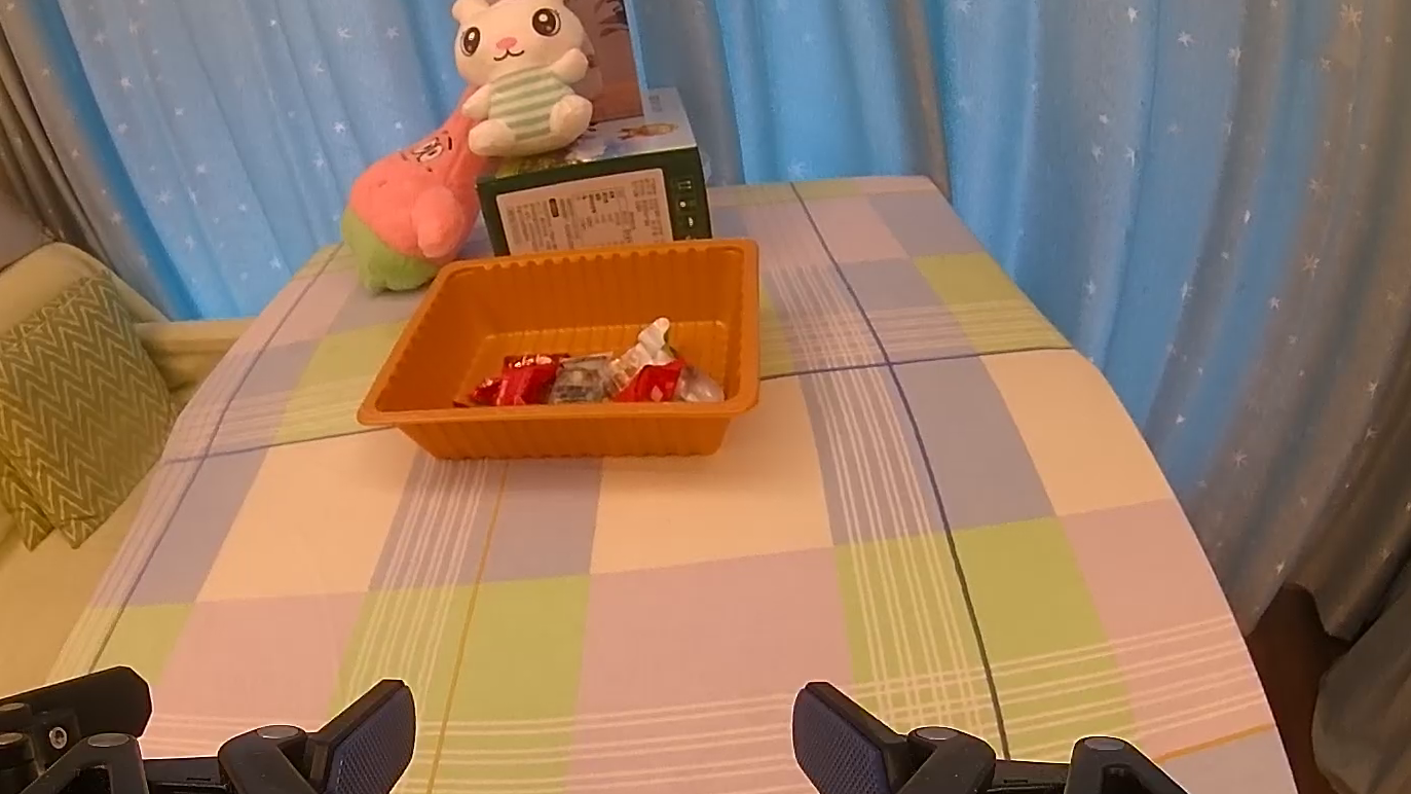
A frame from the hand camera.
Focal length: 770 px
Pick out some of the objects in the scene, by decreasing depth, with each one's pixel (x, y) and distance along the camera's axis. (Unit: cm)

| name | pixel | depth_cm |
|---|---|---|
| pink plush toy | [411, 211] | 71.6 |
| orange plastic basket | [474, 315] | 65.4 |
| green cardboard box | [640, 178] | 63.5 |
| red candy packet | [525, 380] | 55.6 |
| red candy packet | [658, 383] | 52.5 |

